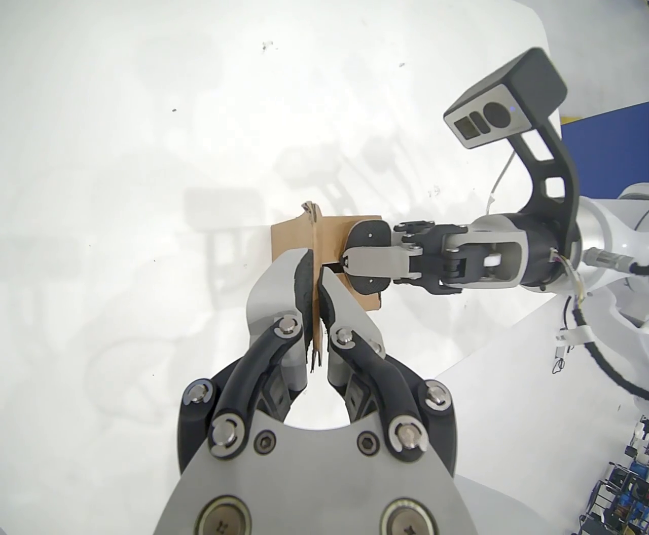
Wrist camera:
Operator: How far into the scene is pixel <268, 292>, counting from the camera?
A. 1.6 inches
B. 16.0 inches
C. 3.5 inches
D. 7.5 inches
Robot: C
Operator: How far off is pixel <244, 107> from pixel <322, 209>?
A. 8.8 inches
B. 5.0 inches
Robot: B
Operator: Pixel <244, 107> or pixel <487, 393>: which one is nearer the camera?
A. pixel <244, 107>
B. pixel <487, 393>
Robot: A
Operator: Estimate the distance that separates pixel <516, 456> and pixel <487, 393>.
A. 21.0 inches
B. 11.2 inches
C. 39.2 inches
Robot: C
Operator: Need to know if pixel <346, 39> is further from the camera than pixel <284, 314>.
A. No
B. Yes
Robot: B
Operator: I want to know how far pixel <322, 209> is from the camera.
A. 16.8 inches
B. 7.0 inches
C. 4.5 inches
D. 10.8 inches
Robot: D
